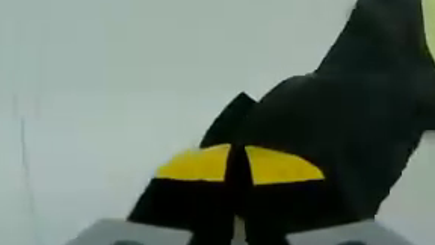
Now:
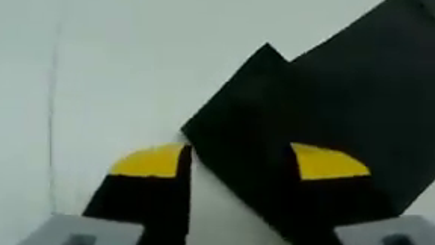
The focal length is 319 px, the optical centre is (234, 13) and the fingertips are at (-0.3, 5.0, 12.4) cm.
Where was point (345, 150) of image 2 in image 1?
[298, 153]
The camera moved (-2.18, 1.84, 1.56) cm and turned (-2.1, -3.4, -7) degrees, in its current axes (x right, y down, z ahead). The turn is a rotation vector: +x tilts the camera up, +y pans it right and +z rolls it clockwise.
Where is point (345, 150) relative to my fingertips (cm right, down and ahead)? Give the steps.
Match in image 1: (298, 153)
Lens distortion: too large to triangulate
Estimated depth ≈ 15.8 cm
Right of the camera ≈ 6.1 cm
Down from the camera ≈ 7.6 cm
From the fingertips = (right, down, depth) - fingertips = (6.1, 7.6, 15.8) - (-0.3, 5.0, 12.4) = (6.4, 2.6, 3.4) cm
Between the fingers? no
